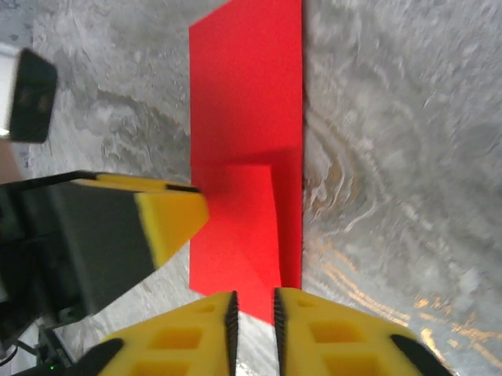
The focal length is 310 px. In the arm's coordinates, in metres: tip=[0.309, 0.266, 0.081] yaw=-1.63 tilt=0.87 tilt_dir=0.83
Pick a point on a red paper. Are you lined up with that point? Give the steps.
Red paper: at (246, 115)
Where the gripper would land if lowered straight down: (351, 268)
Gap right in the image ≈ -0.059 m
Gap up in the image ≈ 0.084 m
Image right, in the arm's axes = (cos(yaw), sin(yaw)) = (cos(-1.63), sin(-1.63)) = (-0.059, -0.998)
Image up, in the arm's axes = (-sin(yaw), cos(yaw)) = (0.998, -0.059)
Move = gap right * image right + gap up * image up = -0.059 * (-0.059, -0.998) + 0.084 * (0.998, -0.059) = (0.087, 0.054) m
Goal = tip + move = (0.309, 0.266) + (0.087, 0.054) = (0.396, 0.320) m
Distance to move = sqrt(0.087^2 + 0.054^2) = 0.102 m
Lined up (within 0.02 m)? 0.102 >= 0.02, so no
